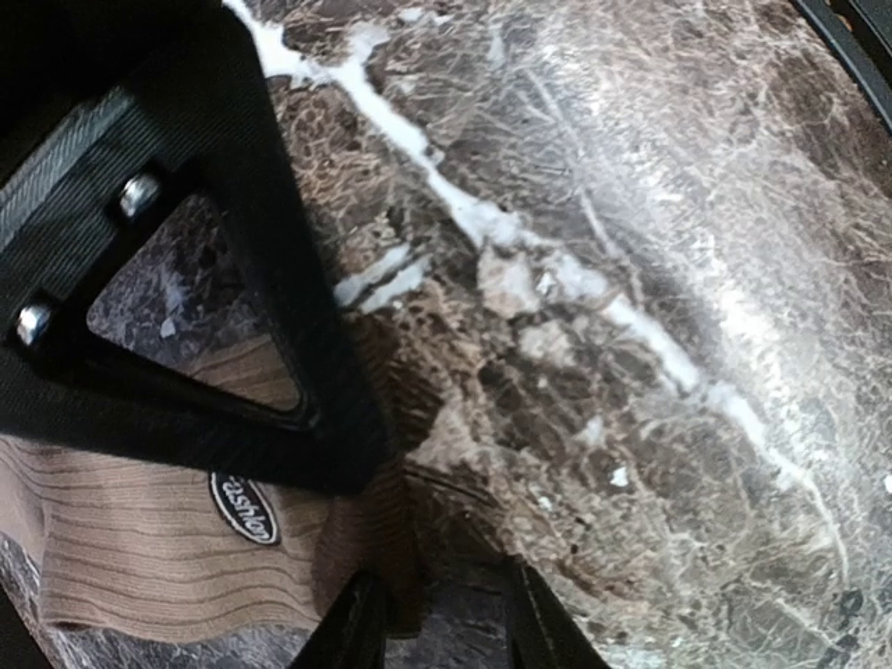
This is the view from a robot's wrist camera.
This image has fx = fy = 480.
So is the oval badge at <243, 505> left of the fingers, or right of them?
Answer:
left
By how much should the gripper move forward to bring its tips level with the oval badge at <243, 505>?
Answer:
0.6 in
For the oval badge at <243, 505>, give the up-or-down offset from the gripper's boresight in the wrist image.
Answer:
up by 0.3 in
